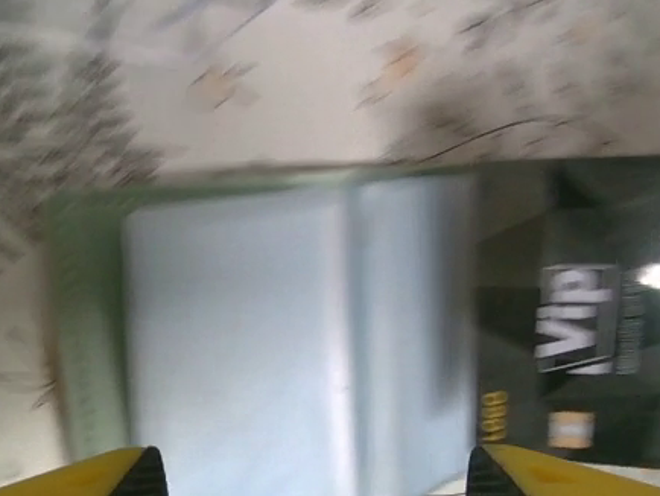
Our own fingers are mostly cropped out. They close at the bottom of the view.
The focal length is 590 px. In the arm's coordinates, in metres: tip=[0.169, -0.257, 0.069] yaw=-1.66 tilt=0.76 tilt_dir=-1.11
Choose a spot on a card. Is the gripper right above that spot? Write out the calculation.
Card: pixel (589, 317)
Where the gripper would land: (177, 398)
Error right in the image ≈ 0.093 m
Error up in the image ≈ 0.012 m
Image right, in the arm's axes = (cos(yaw), sin(yaw)) = (cos(-1.66), sin(-1.66)) = (-0.089, -0.996)
Image up, in the arm's axes = (-sin(yaw), cos(yaw)) = (0.996, -0.089)
Move = error right × image right + error up × image up = 0.093 × (-0.089, -0.996) + 0.012 × (0.996, -0.089) = (0.004, -0.094) m
New position = tip + move = (0.169, -0.257) + (0.004, -0.094) = (0.173, -0.351) m
Distance to move = √(0.004² + (-0.094)²) = 0.094 m
Lined up (within 0.02 m)? 0.094 ≥ 0.02, so no
